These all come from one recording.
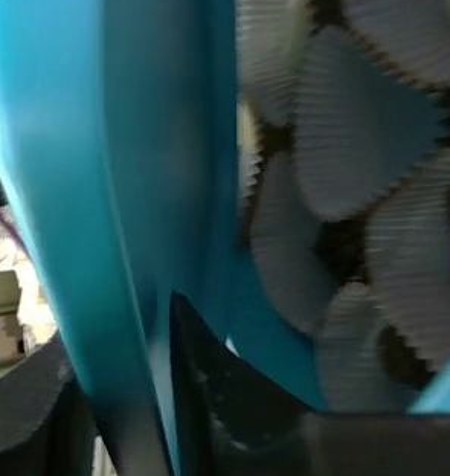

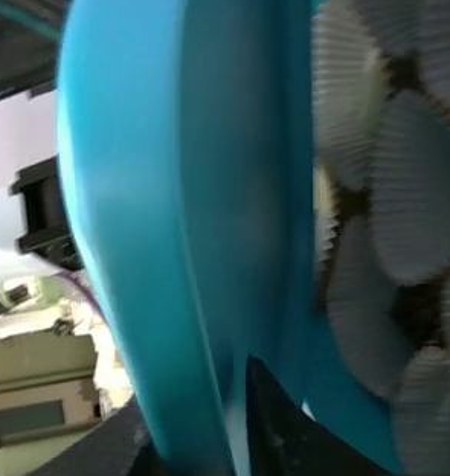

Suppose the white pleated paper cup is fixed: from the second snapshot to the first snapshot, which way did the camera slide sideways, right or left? right
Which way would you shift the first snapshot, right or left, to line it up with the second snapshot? right
